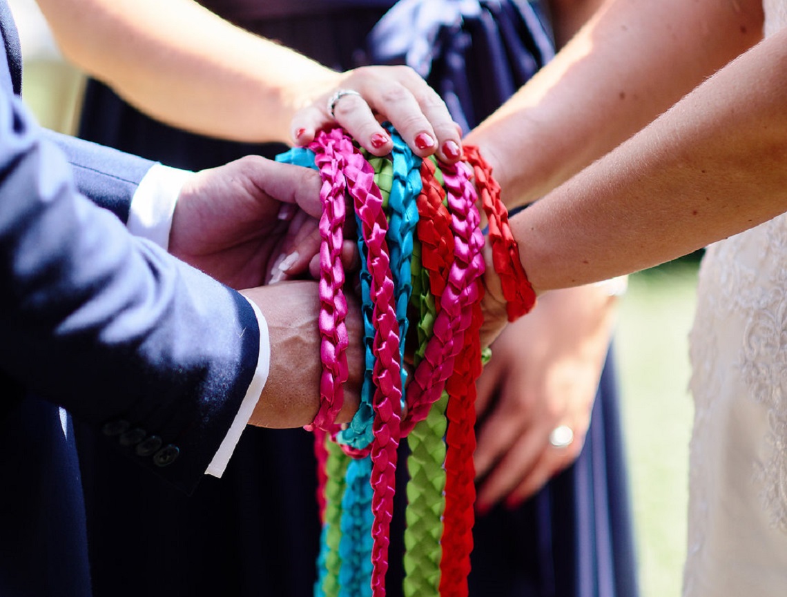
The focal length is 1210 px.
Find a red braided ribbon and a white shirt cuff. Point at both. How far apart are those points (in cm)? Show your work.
Red braided ribbon: at (501, 239), depth ≈ 73.2 cm
White shirt cuff: at (246, 403), depth ≈ 64.6 cm
Offset in the image plane ≈ 17.1 cm
Depth offset = 73.2 - 64.6 = 8.6 cm
Distance = √(offset in the image plane² + depth offset²) = √(17.1² + 8.6²) = 19.1 cm
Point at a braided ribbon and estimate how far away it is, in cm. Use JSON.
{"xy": [332, 286], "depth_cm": 70.0}
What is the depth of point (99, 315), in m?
0.571
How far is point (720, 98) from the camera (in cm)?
62.8
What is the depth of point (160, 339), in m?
0.596
